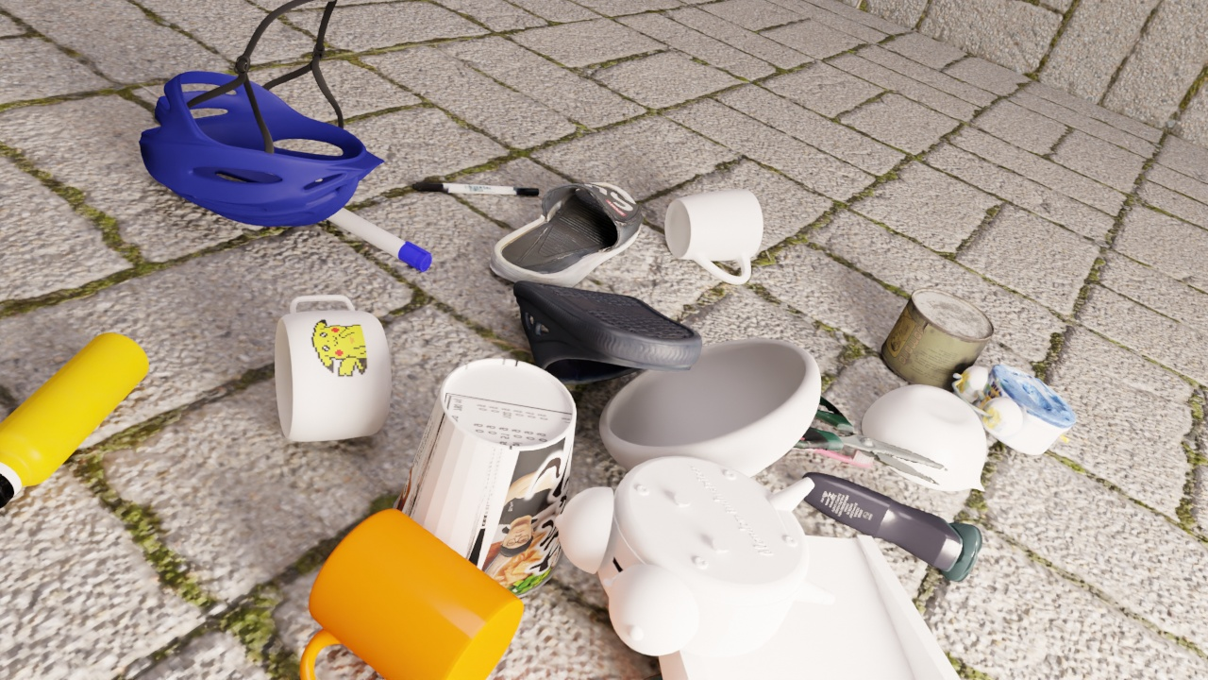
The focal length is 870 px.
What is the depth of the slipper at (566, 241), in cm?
95.0
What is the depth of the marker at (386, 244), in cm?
86.5
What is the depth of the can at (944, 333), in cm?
91.2
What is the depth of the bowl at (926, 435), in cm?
80.1
